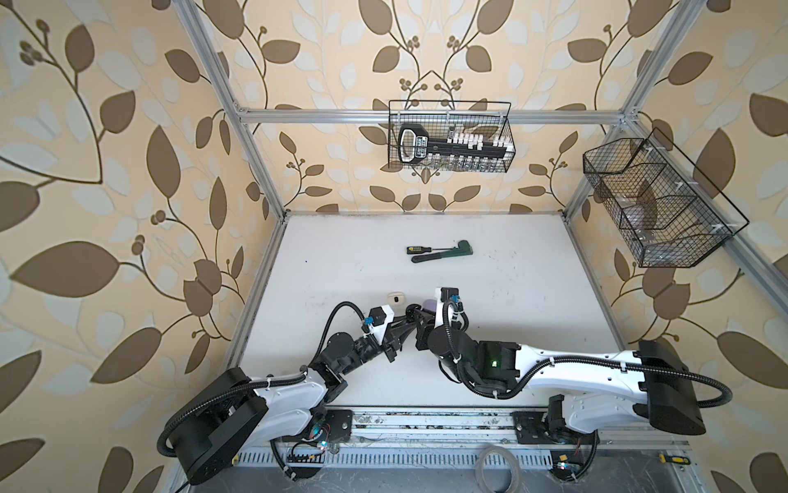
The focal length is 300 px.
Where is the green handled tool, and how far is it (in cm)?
(463, 248), 110.4 cm
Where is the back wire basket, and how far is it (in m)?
(471, 143), 0.826 m
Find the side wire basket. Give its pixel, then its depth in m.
(634, 178), 0.867 m
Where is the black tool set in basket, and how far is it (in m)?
(463, 149), 0.838 m
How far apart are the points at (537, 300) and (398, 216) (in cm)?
59.8
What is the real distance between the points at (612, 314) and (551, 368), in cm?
68.0
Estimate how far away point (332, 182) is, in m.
1.15
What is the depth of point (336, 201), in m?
1.22
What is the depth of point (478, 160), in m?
0.89
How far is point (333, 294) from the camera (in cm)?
99.7
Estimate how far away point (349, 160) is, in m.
1.07
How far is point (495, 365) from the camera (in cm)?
53.2
